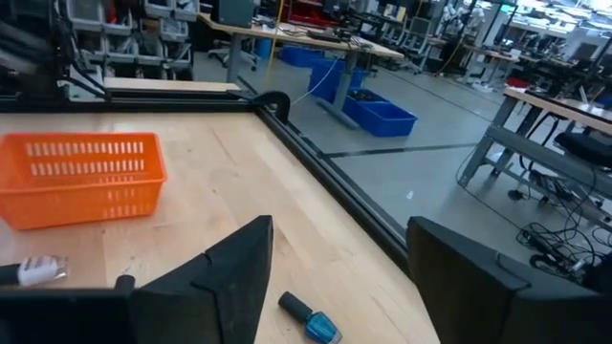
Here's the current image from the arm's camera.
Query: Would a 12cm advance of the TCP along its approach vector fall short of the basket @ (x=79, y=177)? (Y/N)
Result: Y.
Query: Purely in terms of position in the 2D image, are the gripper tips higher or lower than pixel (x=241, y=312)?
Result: Higher.
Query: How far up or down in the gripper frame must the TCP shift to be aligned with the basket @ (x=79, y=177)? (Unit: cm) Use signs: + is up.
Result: -8.1
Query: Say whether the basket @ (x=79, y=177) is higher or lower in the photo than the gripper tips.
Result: Higher.
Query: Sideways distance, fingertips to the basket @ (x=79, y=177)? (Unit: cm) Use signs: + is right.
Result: -29.3
